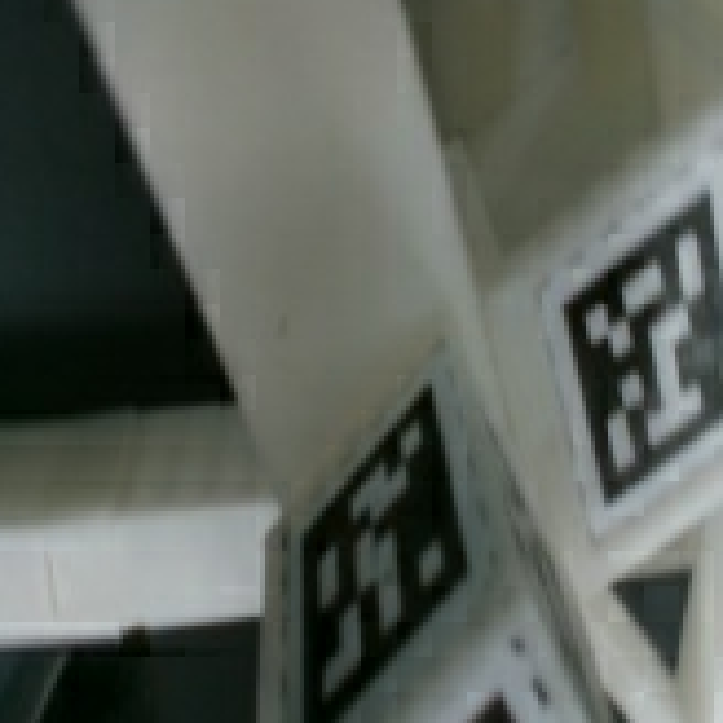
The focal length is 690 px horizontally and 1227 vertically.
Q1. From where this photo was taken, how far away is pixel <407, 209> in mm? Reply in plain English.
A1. Roughly 82 mm.

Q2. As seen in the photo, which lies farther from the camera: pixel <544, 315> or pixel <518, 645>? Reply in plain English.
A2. pixel <544, 315>

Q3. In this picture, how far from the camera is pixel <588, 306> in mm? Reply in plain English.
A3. 89 mm or so.

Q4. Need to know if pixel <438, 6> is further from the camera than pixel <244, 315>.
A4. Yep

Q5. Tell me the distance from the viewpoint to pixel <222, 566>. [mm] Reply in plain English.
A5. 182 mm.

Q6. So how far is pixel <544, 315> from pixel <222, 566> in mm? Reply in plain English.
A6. Roughly 115 mm.

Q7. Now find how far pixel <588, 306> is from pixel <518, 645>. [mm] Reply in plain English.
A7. 36 mm or so.

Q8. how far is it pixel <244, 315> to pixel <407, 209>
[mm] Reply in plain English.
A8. I get 21 mm.

